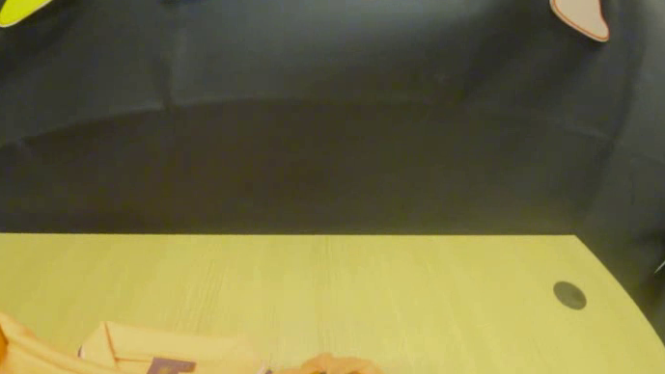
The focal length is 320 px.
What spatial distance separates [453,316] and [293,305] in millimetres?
165

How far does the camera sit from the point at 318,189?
1.266ft

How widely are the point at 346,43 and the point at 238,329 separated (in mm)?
352

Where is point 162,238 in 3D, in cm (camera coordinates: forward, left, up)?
(36.5, 22.9, -6.9)

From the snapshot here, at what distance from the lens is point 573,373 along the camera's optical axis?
18.4 cm

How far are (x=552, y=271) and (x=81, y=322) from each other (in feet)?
1.97

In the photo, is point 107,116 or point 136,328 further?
point 107,116

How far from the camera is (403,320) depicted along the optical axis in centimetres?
26.6

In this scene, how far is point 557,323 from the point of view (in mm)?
253

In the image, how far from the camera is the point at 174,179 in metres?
0.36

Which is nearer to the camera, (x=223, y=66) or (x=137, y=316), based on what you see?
(x=137, y=316)

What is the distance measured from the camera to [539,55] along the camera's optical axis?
31.1 centimetres

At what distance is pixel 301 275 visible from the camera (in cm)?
32.0

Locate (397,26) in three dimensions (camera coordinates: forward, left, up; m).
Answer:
(0.303, -0.071, 0.214)

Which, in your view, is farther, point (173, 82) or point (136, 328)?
point (173, 82)

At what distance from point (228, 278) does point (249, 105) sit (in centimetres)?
22.2

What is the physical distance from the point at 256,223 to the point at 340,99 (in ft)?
0.68

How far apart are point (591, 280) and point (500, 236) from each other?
0.576ft

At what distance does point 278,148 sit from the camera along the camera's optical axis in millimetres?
361

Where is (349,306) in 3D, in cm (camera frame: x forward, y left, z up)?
(28.2, -1.8, -13.2)

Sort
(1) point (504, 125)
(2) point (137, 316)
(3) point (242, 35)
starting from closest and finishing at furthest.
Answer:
(2) point (137, 316) < (3) point (242, 35) < (1) point (504, 125)

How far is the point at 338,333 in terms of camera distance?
24.8 centimetres

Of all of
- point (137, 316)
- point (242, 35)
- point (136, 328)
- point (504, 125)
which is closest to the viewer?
point (136, 328)
